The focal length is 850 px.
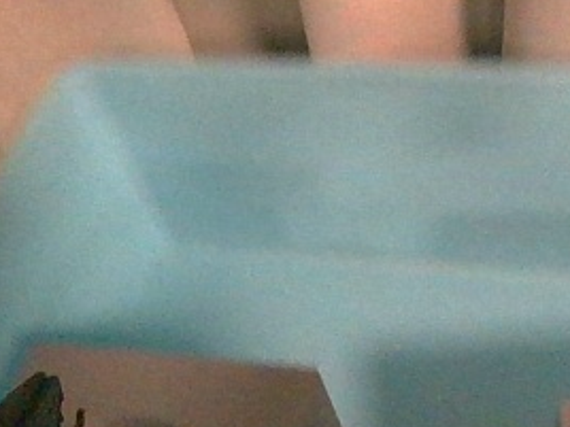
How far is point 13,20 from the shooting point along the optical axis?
313mm

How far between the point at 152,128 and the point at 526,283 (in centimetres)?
15.5

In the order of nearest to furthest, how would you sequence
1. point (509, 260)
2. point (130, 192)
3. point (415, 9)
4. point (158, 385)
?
point (158, 385), point (415, 9), point (509, 260), point (130, 192)

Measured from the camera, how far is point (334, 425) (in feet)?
0.831

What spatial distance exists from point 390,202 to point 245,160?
0.184ft

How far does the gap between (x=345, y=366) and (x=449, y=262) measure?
0.058m

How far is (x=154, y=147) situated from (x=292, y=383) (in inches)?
5.06

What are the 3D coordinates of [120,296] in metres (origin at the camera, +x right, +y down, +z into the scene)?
(-0.069, 0.035, 0.357)

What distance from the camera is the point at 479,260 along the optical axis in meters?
0.326

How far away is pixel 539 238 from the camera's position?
1.008 feet

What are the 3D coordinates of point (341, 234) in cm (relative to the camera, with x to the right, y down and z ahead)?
(2.2, 0.8, 33.6)

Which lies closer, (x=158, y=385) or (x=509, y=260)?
(x=158, y=385)

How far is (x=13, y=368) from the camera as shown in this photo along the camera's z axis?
0.293 m

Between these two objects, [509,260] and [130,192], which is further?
[130,192]

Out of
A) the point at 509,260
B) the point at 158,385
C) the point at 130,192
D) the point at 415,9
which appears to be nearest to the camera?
the point at 158,385

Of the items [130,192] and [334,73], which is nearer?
[334,73]

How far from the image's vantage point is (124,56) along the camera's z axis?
31.7 centimetres

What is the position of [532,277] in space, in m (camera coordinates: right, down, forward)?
(0.096, 0.025, 0.325)

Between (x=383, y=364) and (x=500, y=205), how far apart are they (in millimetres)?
75

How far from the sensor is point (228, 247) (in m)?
0.363

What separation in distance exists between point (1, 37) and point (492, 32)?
0.597ft

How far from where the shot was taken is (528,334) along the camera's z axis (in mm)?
313

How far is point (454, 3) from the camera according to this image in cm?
26.7
